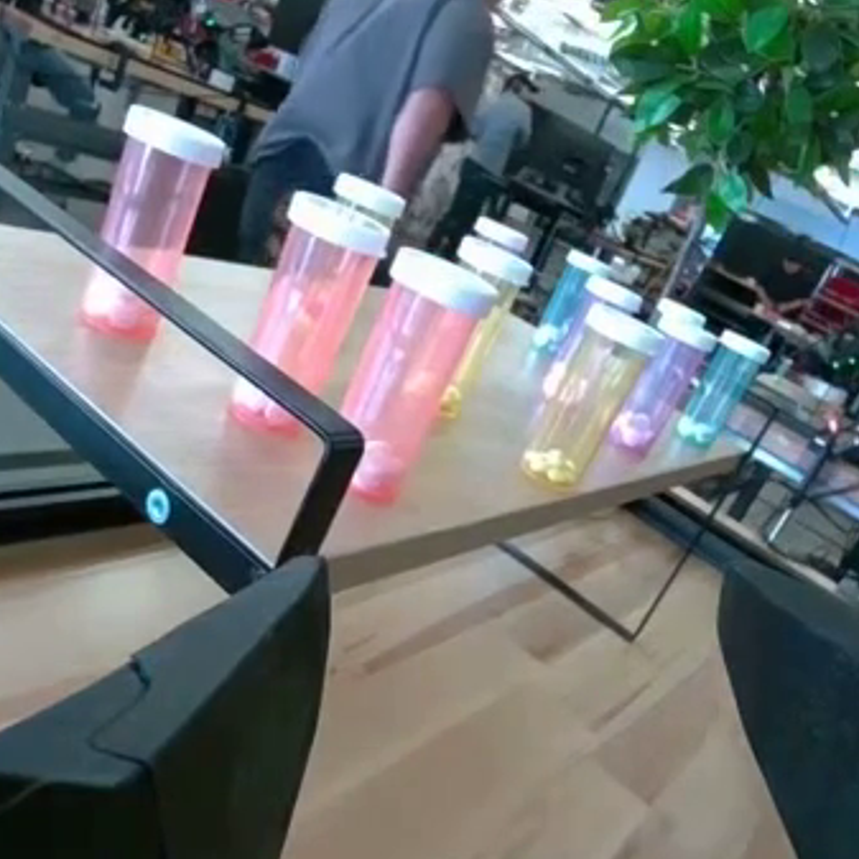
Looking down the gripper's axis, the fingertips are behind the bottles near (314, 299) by 11.5 centimetres.
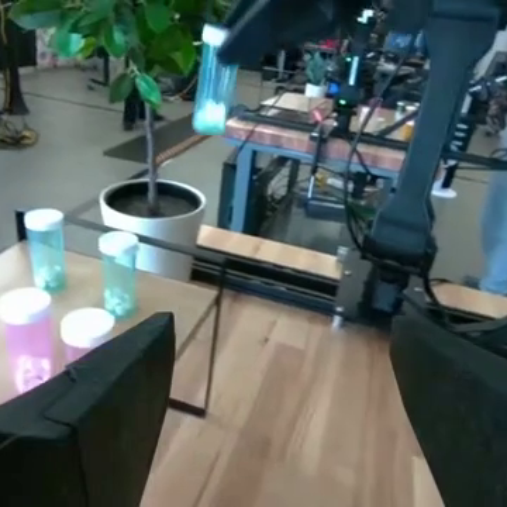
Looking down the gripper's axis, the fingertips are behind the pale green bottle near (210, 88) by 23.9 centimetres.
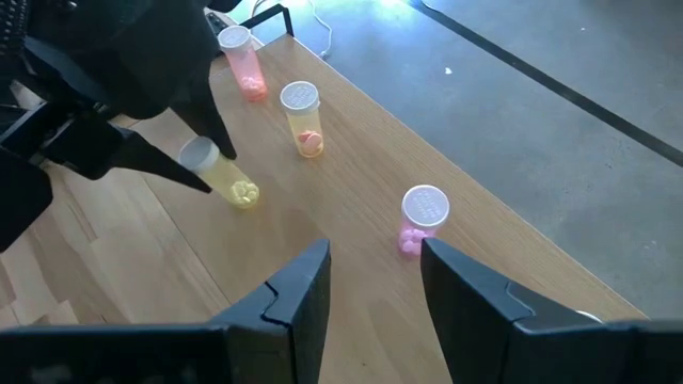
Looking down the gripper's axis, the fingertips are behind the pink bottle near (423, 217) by 8.1 centimetres.
